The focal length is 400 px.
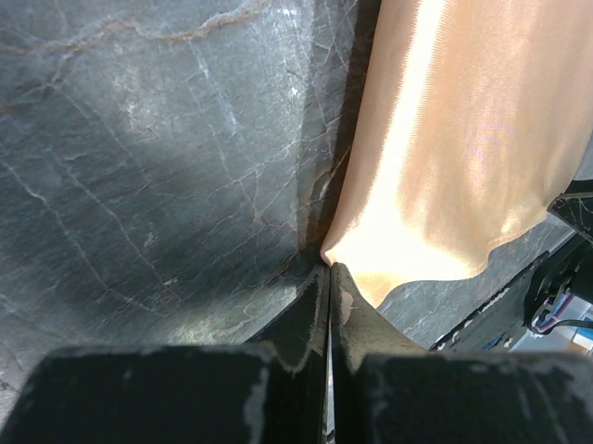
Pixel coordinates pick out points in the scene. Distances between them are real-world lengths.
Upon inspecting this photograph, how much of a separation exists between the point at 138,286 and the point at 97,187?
0.096ft

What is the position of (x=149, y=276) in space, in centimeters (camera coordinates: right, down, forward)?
(-3.8, 1.4, 10.8)

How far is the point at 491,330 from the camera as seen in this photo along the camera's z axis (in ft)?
1.103

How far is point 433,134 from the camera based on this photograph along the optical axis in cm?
15.2

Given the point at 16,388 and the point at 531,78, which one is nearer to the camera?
the point at 16,388

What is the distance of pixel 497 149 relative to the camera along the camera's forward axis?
0.627ft

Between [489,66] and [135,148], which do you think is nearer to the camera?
[135,148]

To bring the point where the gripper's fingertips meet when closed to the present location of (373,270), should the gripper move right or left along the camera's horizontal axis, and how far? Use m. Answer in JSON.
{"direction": "right", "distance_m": 0.020}

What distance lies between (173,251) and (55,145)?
38 mm

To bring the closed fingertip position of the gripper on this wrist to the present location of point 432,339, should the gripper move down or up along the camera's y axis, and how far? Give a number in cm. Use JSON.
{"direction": "down", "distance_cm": 5.9}

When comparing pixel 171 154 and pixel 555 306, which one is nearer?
pixel 171 154

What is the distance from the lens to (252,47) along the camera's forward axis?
0.099 metres

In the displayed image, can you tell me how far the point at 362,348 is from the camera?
0.074 m

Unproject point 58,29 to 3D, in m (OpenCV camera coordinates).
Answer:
(-0.042, -0.035, 0.076)

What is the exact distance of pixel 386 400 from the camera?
3.1 cm

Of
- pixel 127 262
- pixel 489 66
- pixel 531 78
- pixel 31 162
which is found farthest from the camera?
pixel 531 78

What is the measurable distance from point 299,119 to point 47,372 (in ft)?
0.309

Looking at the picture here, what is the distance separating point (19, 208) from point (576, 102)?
0.280 m

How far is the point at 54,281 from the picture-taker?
0.094m

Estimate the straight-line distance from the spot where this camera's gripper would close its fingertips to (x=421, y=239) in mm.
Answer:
54

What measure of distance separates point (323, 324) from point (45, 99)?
7.3cm

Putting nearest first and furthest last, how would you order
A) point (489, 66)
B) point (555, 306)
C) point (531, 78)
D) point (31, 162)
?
point (31, 162), point (489, 66), point (531, 78), point (555, 306)

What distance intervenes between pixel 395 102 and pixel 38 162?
9.8 centimetres

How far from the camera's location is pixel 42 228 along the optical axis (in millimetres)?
88

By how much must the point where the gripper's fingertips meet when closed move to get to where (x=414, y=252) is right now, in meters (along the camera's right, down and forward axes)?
(0.042, -0.005, 0.032)

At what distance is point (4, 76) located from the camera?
74 mm

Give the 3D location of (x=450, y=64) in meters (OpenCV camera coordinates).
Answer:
(0.056, -0.058, 0.141)
